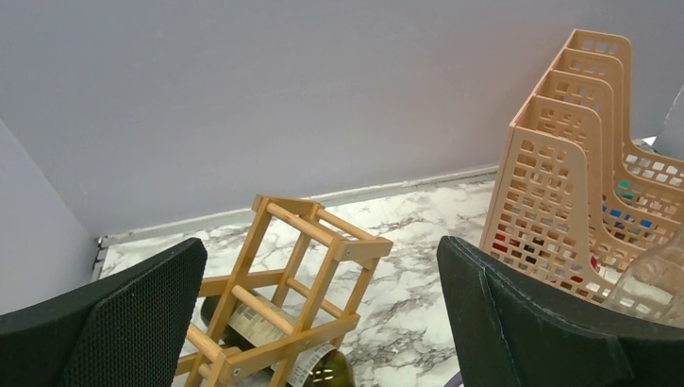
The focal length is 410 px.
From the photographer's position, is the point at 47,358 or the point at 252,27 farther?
the point at 252,27

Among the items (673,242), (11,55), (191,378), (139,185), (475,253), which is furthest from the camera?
(139,185)

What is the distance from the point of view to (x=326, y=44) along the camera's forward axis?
2.031 ft

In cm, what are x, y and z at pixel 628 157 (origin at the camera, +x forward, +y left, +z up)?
(73.0, -51.6, 6.5)

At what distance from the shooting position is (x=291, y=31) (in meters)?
0.595

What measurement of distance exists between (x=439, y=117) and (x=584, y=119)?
10.91 inches

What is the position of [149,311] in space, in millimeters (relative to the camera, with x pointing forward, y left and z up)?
(105, 50, -30)

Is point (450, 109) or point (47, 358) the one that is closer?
point (47, 358)

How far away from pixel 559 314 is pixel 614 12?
2.592 feet

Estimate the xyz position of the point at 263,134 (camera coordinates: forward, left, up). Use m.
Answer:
(0.702, 0.134, 0.101)

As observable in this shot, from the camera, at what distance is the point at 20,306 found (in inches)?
22.29

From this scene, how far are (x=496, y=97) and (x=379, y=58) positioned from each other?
24.3 cm

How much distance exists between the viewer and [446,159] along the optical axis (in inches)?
32.23

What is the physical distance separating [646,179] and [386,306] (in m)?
0.471

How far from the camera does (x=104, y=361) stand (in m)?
0.085

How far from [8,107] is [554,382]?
0.757m

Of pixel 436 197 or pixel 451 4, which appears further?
pixel 436 197

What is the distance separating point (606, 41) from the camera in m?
0.640

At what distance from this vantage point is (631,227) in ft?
2.087

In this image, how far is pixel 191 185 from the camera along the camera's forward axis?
0.745 m

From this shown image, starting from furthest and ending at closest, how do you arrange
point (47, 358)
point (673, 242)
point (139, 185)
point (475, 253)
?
1. point (139, 185)
2. point (673, 242)
3. point (475, 253)
4. point (47, 358)

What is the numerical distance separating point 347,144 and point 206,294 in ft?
1.300

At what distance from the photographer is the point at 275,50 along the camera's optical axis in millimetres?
609
